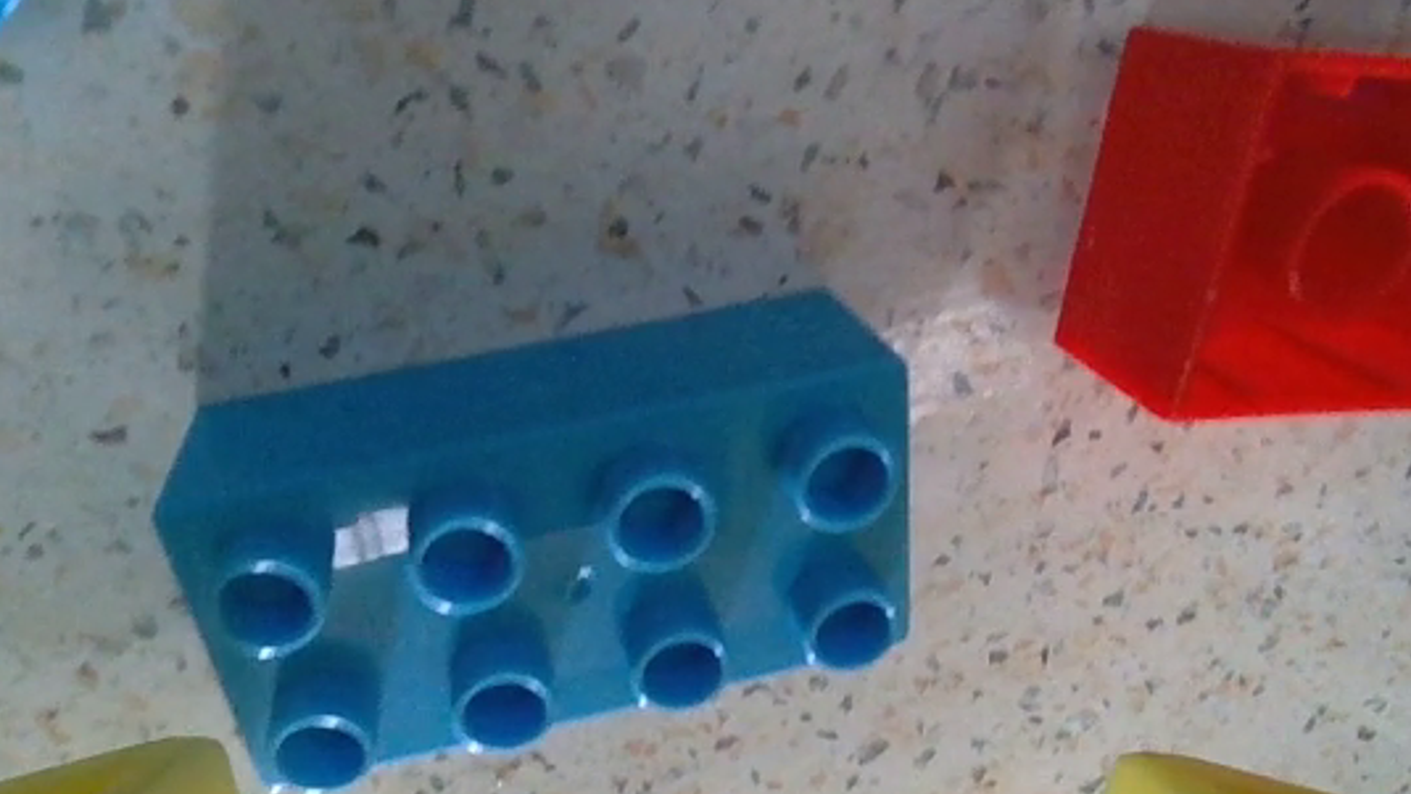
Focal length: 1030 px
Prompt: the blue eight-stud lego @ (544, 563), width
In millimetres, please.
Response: about 35 mm

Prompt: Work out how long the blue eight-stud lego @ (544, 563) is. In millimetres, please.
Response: about 61 mm

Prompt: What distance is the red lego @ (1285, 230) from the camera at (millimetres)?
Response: about 86 mm

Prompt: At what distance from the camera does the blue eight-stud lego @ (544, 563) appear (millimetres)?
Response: about 89 mm

